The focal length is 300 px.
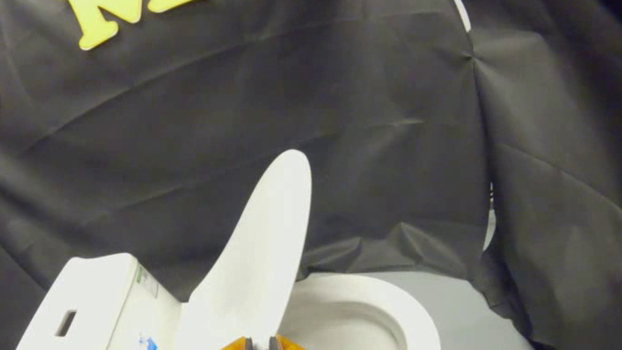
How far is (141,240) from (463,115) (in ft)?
4.253

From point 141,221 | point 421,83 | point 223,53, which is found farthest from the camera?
point 141,221

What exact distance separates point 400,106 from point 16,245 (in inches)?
66.63

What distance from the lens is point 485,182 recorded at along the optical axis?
962mm

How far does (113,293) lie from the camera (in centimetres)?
36.1

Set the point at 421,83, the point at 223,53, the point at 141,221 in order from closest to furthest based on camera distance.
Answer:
the point at 223,53 → the point at 421,83 → the point at 141,221

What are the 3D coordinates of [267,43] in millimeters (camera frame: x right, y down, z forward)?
(-104, -431, 749)

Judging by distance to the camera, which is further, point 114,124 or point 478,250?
point 478,250

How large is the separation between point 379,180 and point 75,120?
1.055 meters

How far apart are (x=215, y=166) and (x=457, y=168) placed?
0.820 meters

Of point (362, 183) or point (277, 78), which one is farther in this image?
point (362, 183)

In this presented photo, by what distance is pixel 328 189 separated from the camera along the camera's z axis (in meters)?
1.033

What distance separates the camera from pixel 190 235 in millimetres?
1032

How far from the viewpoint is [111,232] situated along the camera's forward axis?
0.964m

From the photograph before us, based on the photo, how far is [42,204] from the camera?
0.825m

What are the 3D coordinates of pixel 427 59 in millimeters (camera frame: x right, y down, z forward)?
(362, -414, 779)

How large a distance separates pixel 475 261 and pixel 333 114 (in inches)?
35.98

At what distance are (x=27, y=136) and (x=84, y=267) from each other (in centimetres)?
73.4

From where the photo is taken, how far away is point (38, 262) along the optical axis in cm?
85.5

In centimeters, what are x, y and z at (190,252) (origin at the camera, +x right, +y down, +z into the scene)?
(-48.1, 34.8, 107.1)

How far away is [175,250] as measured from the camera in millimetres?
1054

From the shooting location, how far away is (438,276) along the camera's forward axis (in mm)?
1043

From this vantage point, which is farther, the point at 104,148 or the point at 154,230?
the point at 154,230
